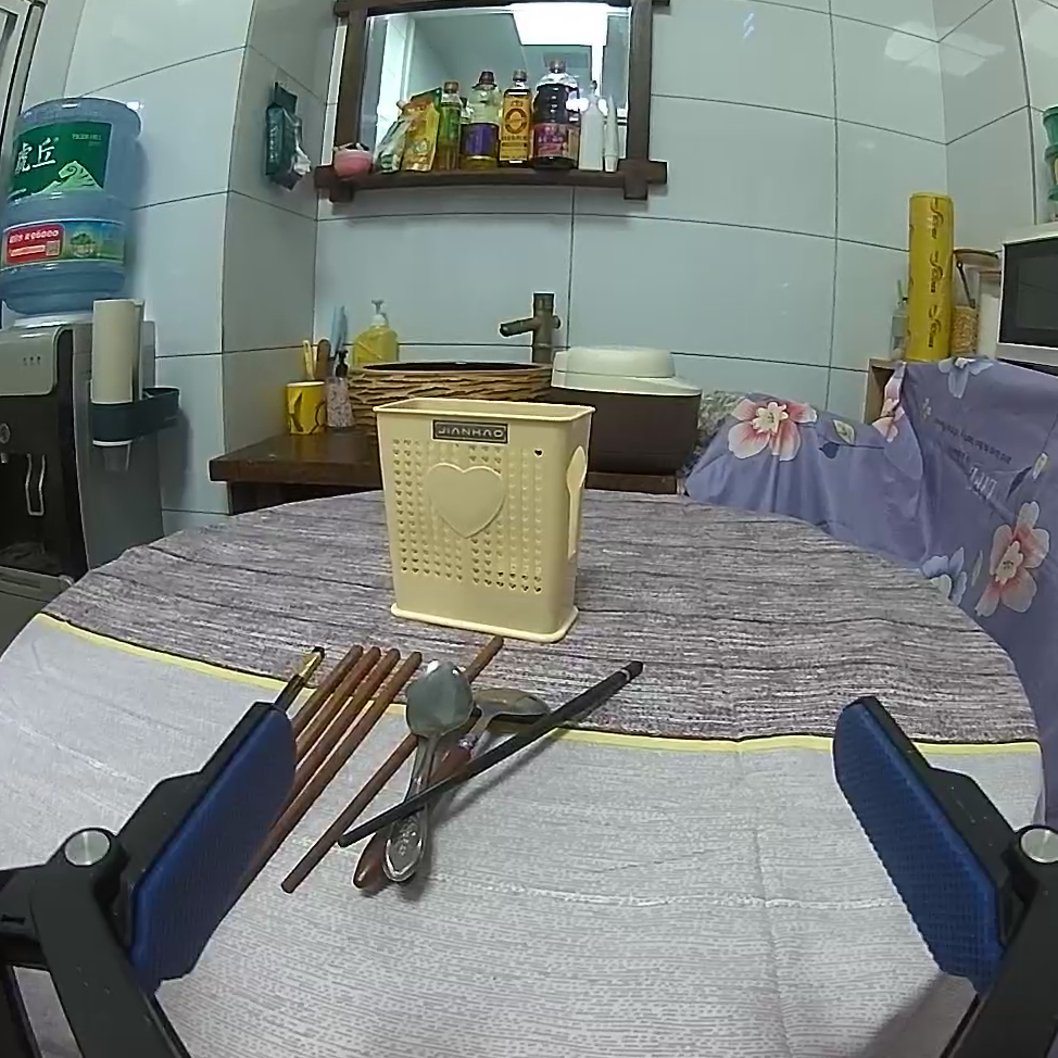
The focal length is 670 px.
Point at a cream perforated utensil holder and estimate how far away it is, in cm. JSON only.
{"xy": [481, 482], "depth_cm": 43.7}
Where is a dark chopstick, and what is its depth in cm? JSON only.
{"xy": [614, 683], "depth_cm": 39.3}
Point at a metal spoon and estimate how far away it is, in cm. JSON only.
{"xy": [439, 703], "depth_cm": 33.0}
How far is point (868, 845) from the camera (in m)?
0.251
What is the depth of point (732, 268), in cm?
137.5
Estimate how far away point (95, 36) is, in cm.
89.1
